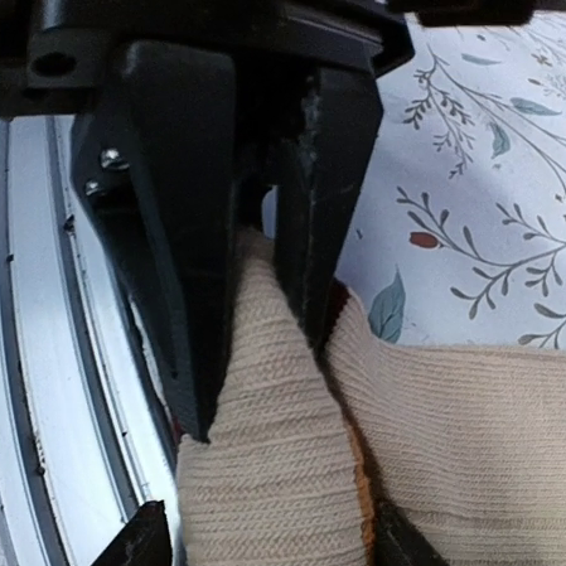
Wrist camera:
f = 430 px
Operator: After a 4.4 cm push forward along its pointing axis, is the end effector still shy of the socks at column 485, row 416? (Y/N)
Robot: N
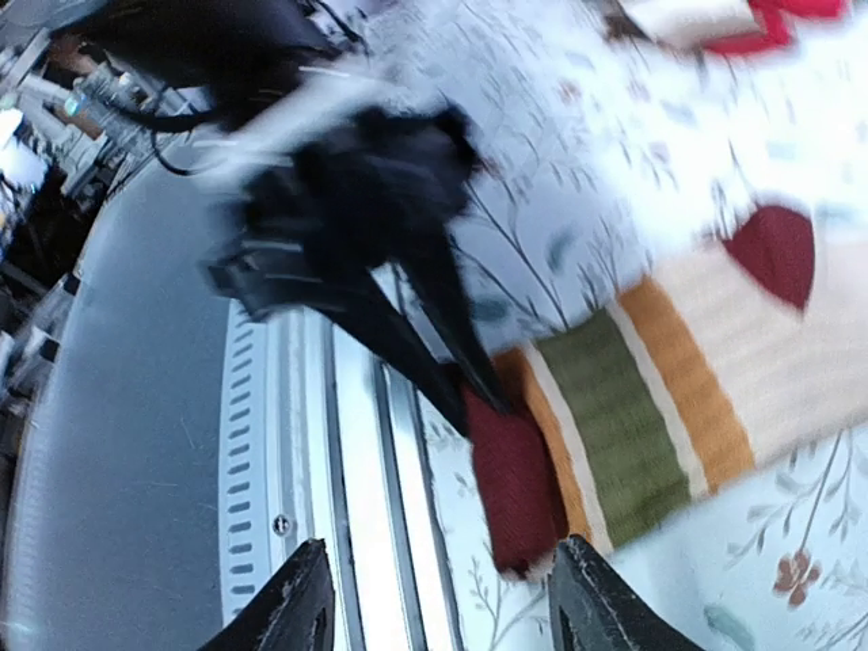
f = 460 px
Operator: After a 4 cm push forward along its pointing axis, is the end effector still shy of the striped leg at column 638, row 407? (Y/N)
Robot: Y
